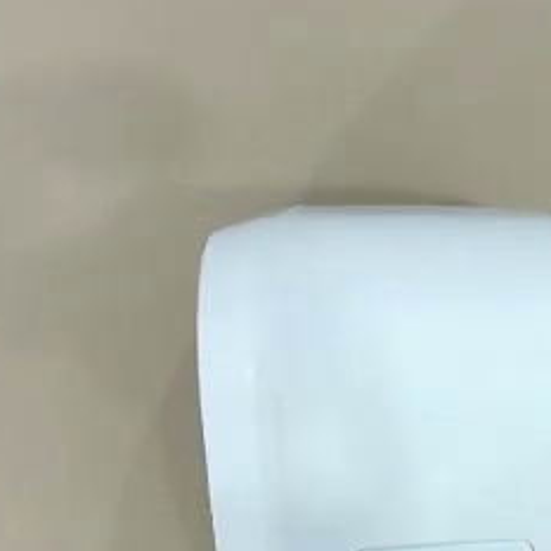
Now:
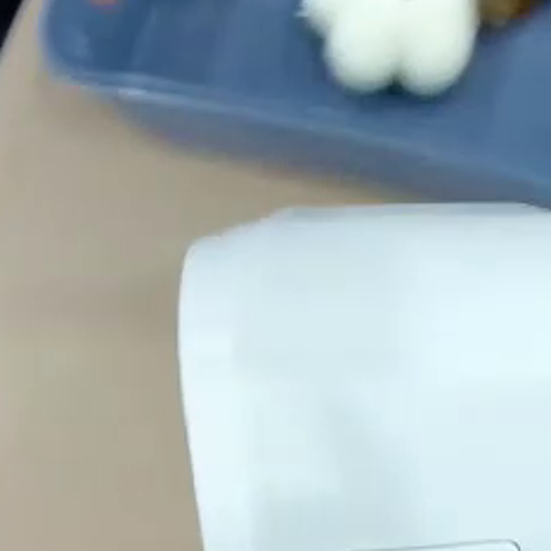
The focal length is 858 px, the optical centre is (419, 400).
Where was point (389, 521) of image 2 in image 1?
moved
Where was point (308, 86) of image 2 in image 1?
out of view
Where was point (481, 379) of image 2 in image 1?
moved
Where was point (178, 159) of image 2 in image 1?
out of view
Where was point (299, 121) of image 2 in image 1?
out of view
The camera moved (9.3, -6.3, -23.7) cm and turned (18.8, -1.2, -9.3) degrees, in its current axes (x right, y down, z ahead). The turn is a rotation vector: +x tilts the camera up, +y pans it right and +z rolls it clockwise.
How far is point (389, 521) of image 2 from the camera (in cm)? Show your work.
In image 1: it moved, so can't triangulate
Estimated depth: about 9.1 cm
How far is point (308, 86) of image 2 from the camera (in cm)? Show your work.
In image 1: out of view, so can't triangulate
Estimated depth: about 39.9 cm
